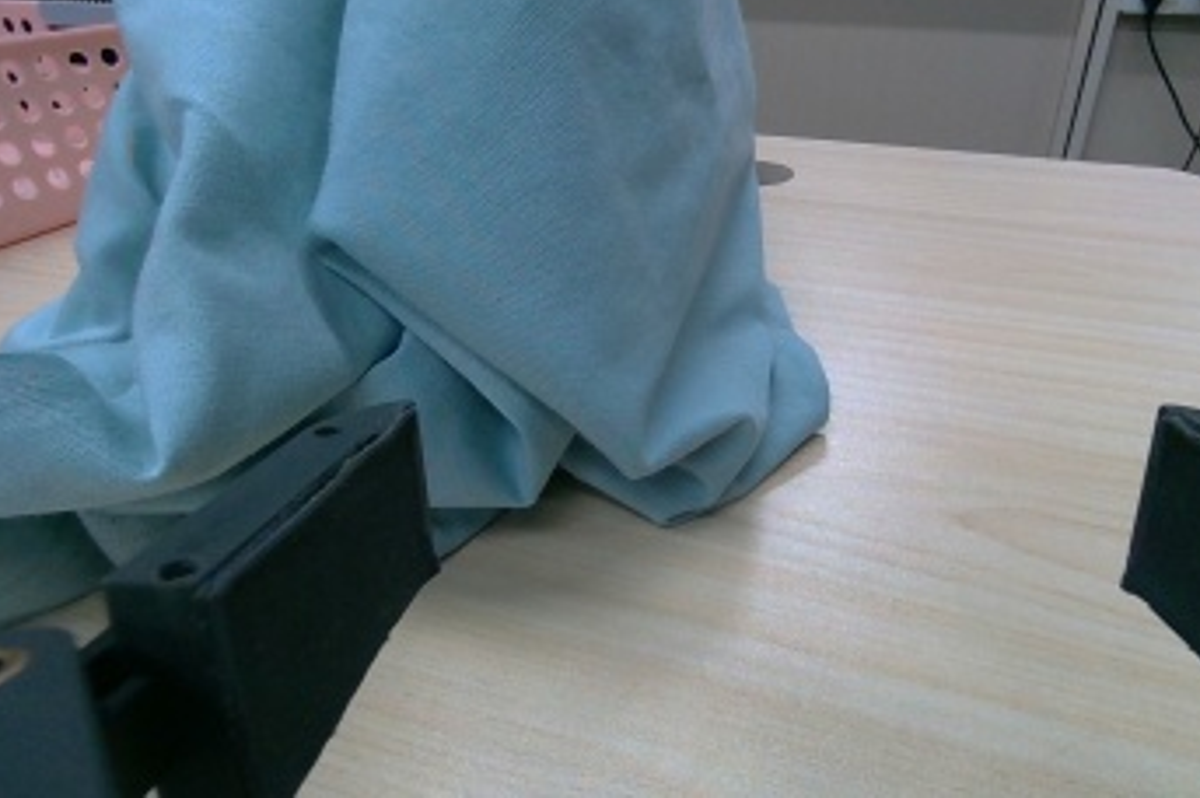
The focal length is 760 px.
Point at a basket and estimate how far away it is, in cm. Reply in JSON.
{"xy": [43, 71], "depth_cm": 34.6}
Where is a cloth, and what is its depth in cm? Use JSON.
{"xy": [421, 204], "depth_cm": 15.7}
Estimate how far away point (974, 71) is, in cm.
146.3
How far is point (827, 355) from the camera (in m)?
0.280
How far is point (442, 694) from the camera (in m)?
0.164
